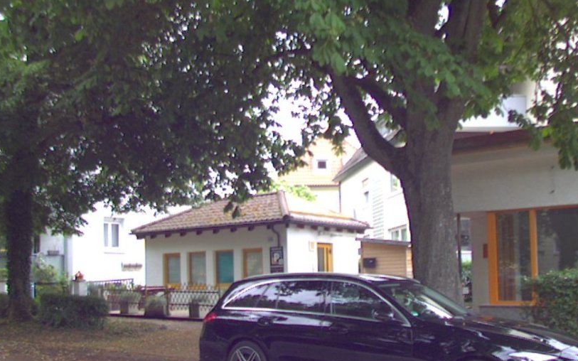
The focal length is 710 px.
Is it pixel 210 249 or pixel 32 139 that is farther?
pixel 210 249

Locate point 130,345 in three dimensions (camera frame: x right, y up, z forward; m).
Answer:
(-3.22, -3.24, 13.96)

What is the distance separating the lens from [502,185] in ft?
49.4

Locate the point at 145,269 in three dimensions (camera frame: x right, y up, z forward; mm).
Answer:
(-6081, -3657, 29438)

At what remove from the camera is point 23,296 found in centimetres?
1625

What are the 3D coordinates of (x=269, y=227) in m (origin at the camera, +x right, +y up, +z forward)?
(-0.63, -1.36, 21.11)

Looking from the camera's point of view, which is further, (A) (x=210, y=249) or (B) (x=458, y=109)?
(A) (x=210, y=249)

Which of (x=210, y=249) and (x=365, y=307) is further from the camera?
(x=210, y=249)

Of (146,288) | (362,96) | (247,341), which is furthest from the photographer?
(146,288)

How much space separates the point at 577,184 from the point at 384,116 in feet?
13.1

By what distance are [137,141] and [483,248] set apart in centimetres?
844

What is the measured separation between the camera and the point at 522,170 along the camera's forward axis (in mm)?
14845

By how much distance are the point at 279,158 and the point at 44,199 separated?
6.91 metres

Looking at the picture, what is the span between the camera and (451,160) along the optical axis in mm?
10344

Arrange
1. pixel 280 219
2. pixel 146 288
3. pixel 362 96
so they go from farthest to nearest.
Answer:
pixel 146 288 → pixel 280 219 → pixel 362 96

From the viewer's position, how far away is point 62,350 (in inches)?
520

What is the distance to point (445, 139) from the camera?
1025 cm

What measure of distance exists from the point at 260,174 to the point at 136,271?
1418 centimetres

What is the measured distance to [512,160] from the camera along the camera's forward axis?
48.7ft

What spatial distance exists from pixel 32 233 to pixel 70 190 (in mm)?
2179

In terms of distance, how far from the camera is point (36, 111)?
1248 cm

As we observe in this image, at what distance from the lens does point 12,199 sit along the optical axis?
53.2ft

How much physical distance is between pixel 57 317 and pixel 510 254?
10195 mm
